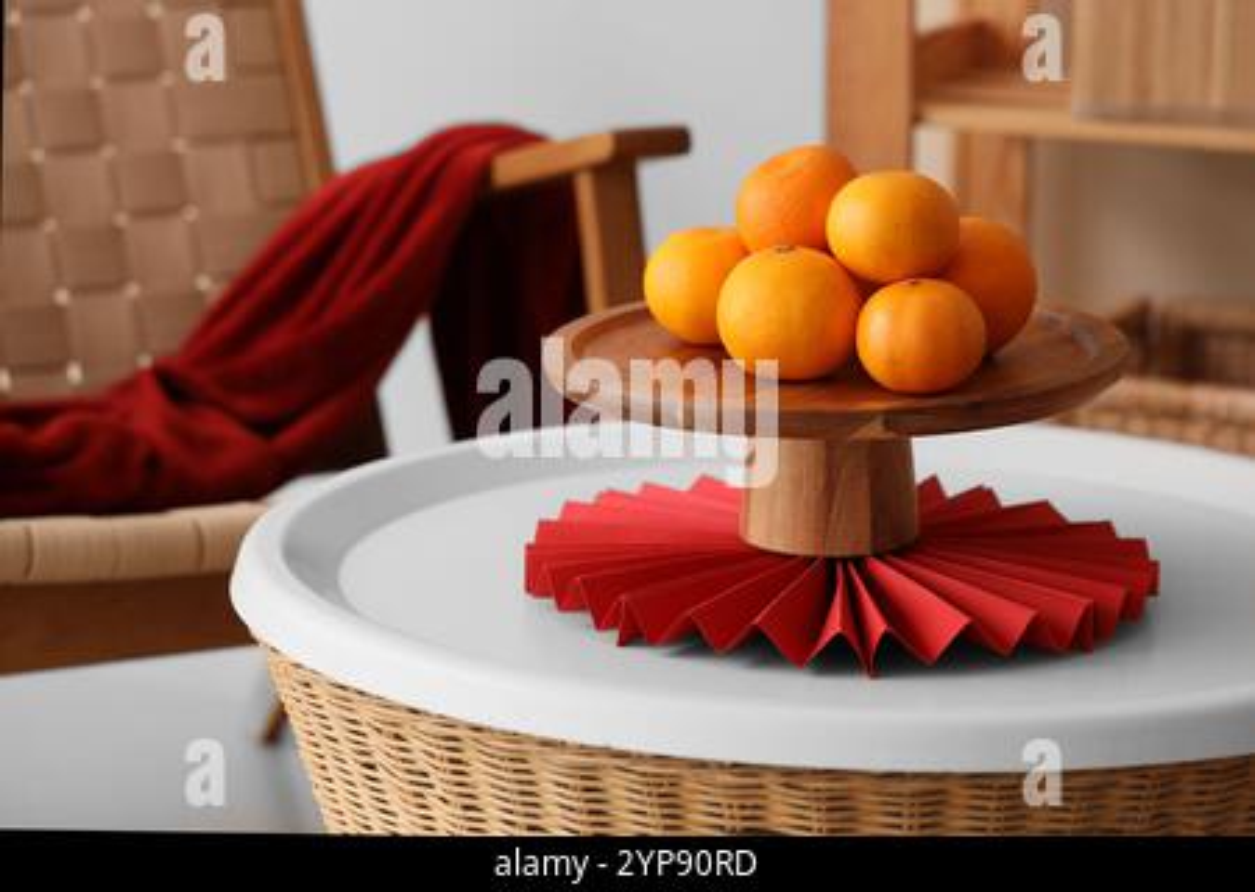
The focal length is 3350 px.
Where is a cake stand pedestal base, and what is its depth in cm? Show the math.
Position in the image: (832, 497)
Opposite edges: (746, 500), (913, 494)
Span in pixels = sqrt((913 - 746)^2 + (500 - 494)^2) = 167 px
Real span: about 8.4 cm
Distance = focal length * real span / span in pixels = 3350 * 8.4 / 167 = 168.5 cm
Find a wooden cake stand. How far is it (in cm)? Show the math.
Position in the image: (835, 416)
Opposite edges: (550, 383), (1119, 372)
Span in pixels = sqrt((1119 - 550)^2 + (383 - 372)^2) = 569 px
Real span: about 28.3 cm
Distance = focal length * real span / span in pixels = 3350 * 28.3 / 569 = 166.6 cm
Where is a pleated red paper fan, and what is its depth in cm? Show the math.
Position in the image: (840, 595)
Opposite edges: (528, 567), (1153, 589)
Span in pixels = sqrt((1153 - 528)^2 + (589 - 567)^2) = 625 px
Real span: about 30.9 cm
Distance = focal length * real span / span in pixels = 3350 * 30.9 / 625 = 165.6 cm
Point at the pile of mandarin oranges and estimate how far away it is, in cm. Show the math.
Position in the image: (846, 277)
Opposite edges: (648, 263), (1036, 291)
Span in pixels = sqrt((1036 - 648)^2 + (291 - 263)^2) = 389 px
Real span: about 18.8 cm
Distance = focal length * real span / span in pixels = 3350 * 18.8 / 389 = 161.9 cm
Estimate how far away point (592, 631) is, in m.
1.66
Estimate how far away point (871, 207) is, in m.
1.61
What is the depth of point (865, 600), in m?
1.62
